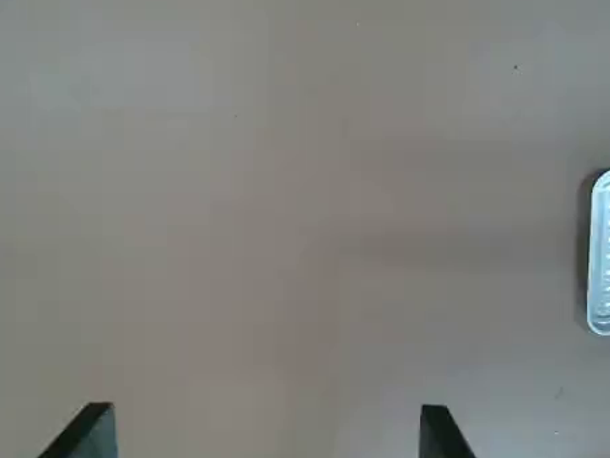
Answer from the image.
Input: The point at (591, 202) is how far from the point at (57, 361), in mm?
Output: 643 mm
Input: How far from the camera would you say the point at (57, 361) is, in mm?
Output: 616 mm
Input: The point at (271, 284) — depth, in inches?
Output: 23.8 in
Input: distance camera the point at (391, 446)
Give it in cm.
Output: 65.5 cm
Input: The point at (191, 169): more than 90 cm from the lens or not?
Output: No
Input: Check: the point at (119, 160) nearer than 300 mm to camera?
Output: No
